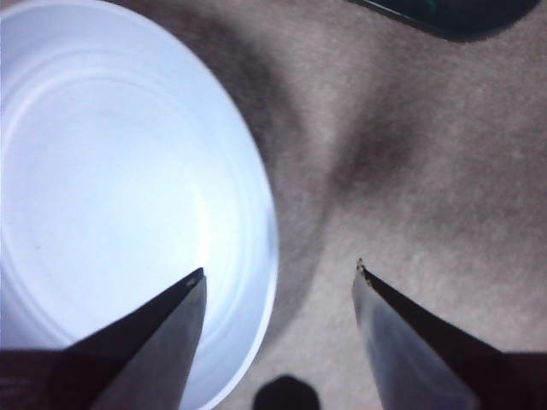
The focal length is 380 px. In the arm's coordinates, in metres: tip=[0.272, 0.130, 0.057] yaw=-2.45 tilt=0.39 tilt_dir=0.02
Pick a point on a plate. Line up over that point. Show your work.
Plate: at (135, 187)
Going straight down, the gripper lands at: (316, 257)
Offset right in the image ≈ -0.091 m
Offset up in the image ≈ 0.028 m
Image right, in the arm's axes = (cos(yaw), sin(yaw)) = (cos(-2.45), sin(-2.45)) = (-0.770, -0.638)
Image up, in the arm's axes = (-sin(yaw), cos(yaw)) = (0.638, -0.770)
Move = offset right * image right + offset up * image up = -0.091 * (-0.770, -0.638) + 0.028 * (0.638, -0.770) = (0.088, 0.036) m
New position = tip + move = (0.272, 0.130) + (0.088, 0.036) = (0.360, 0.166) m
Length of the move = sqrt(0.088^2 + 0.036^2) = 0.095 m
Lined up before the move (within 0.02 m)? 0.095 >= 0.02, so no
